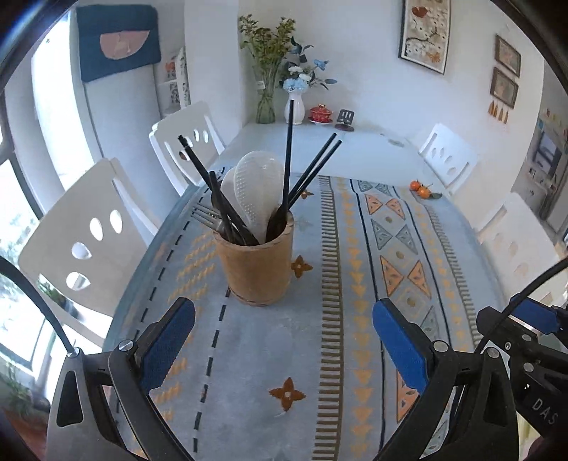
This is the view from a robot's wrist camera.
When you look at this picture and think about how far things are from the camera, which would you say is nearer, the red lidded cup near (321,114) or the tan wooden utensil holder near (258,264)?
the tan wooden utensil holder
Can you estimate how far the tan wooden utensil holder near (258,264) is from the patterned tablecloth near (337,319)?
about 147 millimetres
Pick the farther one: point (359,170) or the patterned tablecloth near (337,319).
point (359,170)
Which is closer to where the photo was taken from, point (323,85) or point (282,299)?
point (282,299)
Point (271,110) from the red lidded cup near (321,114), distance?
about 235 millimetres
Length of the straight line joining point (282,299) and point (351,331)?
about 114 millimetres
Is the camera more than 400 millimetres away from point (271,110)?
yes
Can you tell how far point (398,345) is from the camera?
about 78 millimetres
